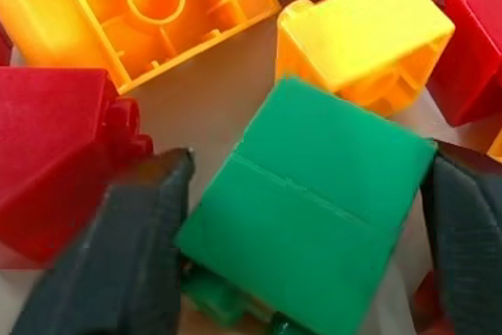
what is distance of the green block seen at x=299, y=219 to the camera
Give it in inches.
I'd say 3.4 in.
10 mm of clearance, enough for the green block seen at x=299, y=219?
No.
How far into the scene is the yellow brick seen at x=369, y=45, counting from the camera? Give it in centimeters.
The yellow brick seen at x=369, y=45 sits about 10.8 cm away.
